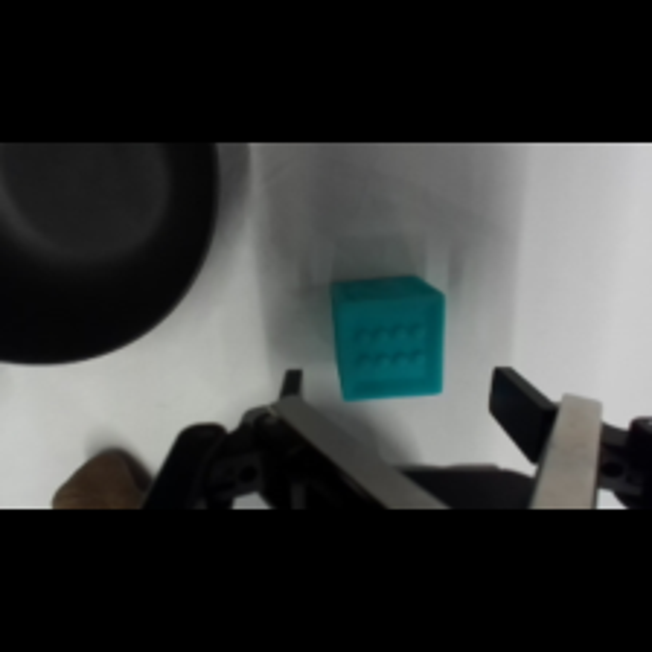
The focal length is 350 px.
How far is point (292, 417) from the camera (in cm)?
10.3
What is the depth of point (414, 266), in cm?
21.4
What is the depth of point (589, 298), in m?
0.22
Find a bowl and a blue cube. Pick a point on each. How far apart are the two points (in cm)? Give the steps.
Bowl: pixel (88, 240), depth ≈ 20.2 cm
Blue cube: pixel (388, 339), depth ≈ 17.6 cm
Gap across the image ≈ 17.7 cm
Depth gap = 20.2 - 17.6 = 2.6 cm
Straight-line distance = √(gap across the image² + depth gap²) = √(17.7² + 2.6²) = 17.9 cm
